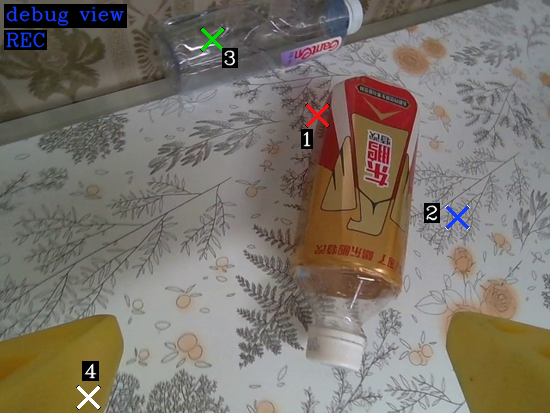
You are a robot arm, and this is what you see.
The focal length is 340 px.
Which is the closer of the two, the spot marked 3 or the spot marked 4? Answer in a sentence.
The nearer one is the spot marked 4.
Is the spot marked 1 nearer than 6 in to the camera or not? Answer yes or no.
No.
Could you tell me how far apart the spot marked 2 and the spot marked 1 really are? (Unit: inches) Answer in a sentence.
That's roughly 5.7 in.
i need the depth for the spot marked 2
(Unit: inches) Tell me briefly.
10.9 in.
